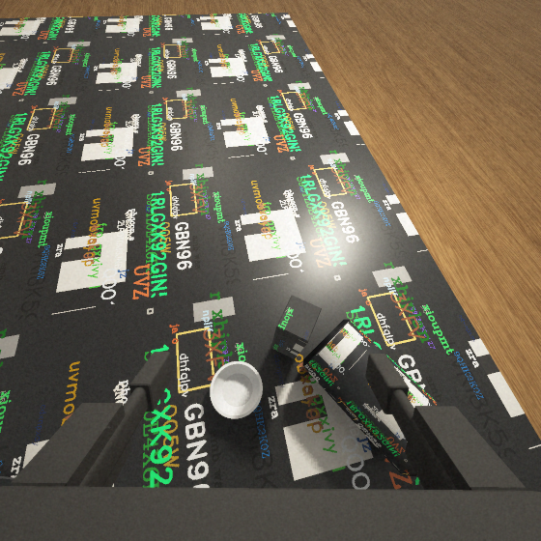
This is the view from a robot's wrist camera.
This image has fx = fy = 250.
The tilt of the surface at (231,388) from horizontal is 0°.
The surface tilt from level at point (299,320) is 0°.
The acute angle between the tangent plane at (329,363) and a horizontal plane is 38°.
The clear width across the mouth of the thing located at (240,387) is 2 in.
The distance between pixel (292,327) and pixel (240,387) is 4 in.
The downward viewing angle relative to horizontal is 62°.
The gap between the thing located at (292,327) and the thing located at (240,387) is 1 in.
